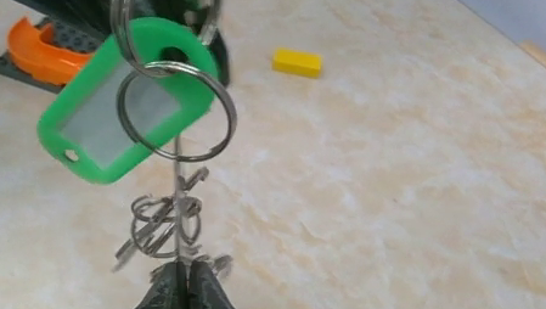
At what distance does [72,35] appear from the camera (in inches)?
20.94

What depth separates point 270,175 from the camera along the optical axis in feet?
1.540

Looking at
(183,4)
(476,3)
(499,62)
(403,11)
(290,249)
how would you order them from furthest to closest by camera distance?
(476,3)
(403,11)
(499,62)
(290,249)
(183,4)

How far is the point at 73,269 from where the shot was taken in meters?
0.367

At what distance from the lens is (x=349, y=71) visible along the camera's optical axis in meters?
0.603

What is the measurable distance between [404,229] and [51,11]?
38.8 centimetres

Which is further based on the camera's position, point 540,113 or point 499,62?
point 499,62

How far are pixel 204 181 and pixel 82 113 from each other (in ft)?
1.128

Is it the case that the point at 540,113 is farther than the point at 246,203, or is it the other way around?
the point at 540,113

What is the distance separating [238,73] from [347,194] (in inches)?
7.13

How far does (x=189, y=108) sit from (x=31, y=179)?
36.8cm

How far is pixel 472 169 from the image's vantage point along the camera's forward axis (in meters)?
0.526

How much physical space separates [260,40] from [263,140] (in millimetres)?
163

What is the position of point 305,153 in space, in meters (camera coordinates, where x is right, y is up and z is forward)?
(0.029, 0.000, 0.498)

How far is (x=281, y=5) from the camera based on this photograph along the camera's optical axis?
26.55 inches

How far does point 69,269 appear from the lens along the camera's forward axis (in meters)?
0.366

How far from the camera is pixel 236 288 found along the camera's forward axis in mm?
384

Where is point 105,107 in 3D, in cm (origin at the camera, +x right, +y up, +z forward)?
(-3.4, 1.0, 10.5)

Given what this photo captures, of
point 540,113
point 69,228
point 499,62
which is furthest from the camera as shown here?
point 499,62

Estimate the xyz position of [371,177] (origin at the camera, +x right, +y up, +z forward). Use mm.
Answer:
(87, -21, 493)

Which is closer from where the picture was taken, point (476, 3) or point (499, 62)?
point (499, 62)

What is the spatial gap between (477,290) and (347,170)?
146 millimetres

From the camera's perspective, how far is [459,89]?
2.017 feet
